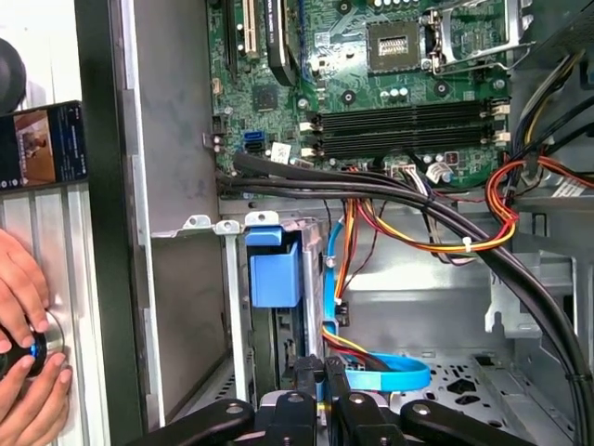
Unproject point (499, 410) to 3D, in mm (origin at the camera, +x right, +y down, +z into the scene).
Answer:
(135, 122, 241)

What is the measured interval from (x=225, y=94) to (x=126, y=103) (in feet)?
0.524

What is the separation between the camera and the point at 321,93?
312mm

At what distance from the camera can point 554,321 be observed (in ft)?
0.627

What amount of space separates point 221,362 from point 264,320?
156 mm

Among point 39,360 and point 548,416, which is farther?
point 39,360

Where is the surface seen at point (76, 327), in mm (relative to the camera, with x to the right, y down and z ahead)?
(-233, 106, 384)

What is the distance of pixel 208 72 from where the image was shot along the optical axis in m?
0.326

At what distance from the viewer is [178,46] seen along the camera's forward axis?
0.901 feet

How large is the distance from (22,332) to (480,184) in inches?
17.19

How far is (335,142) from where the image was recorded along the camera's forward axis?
0.306m

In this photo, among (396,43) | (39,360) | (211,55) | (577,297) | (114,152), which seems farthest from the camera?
(39,360)

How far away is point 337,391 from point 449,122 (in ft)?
0.810

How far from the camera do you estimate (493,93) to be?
0.289 metres

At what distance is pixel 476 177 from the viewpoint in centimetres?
29.5

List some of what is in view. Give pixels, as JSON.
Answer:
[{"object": "blue flat cable", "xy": [385, 375]}]

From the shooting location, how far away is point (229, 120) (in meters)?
0.326

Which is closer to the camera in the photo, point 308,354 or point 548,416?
point 308,354
